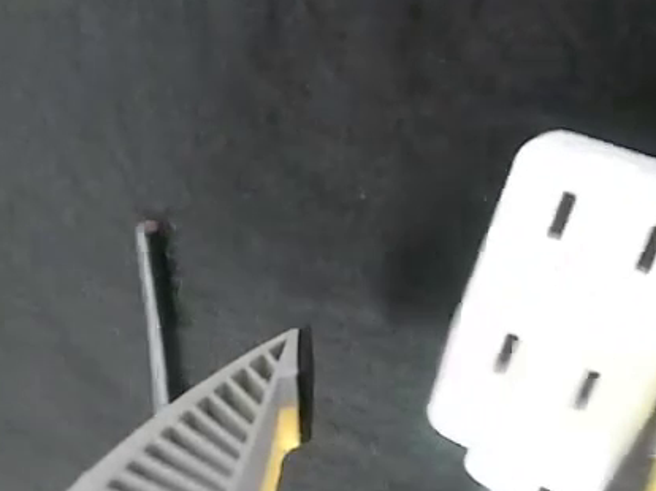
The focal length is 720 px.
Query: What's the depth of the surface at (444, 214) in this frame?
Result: 136 mm
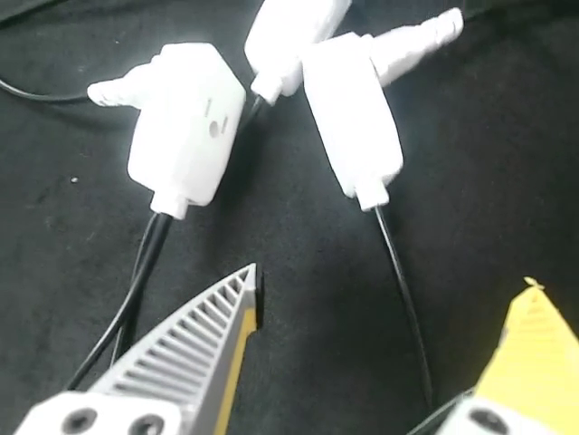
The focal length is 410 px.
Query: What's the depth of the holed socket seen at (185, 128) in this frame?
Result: 131 mm
